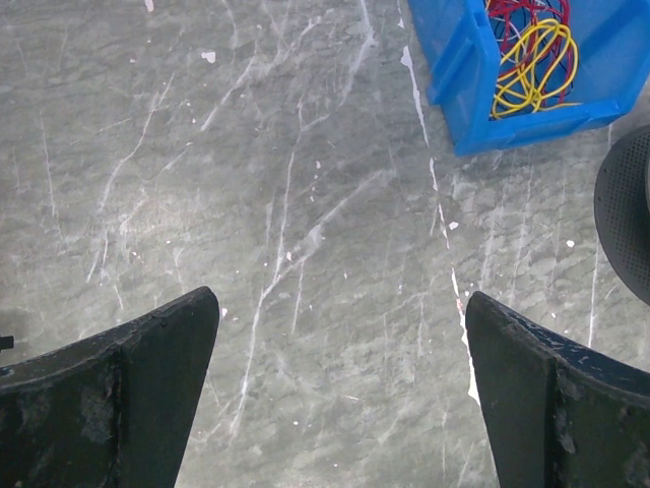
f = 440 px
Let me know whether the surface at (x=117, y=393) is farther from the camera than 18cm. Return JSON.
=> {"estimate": false}
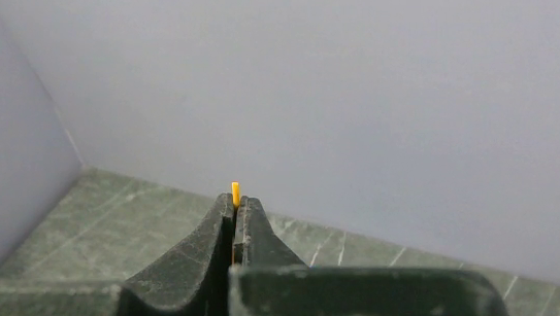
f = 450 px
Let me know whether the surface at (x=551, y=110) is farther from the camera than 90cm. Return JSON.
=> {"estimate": false}
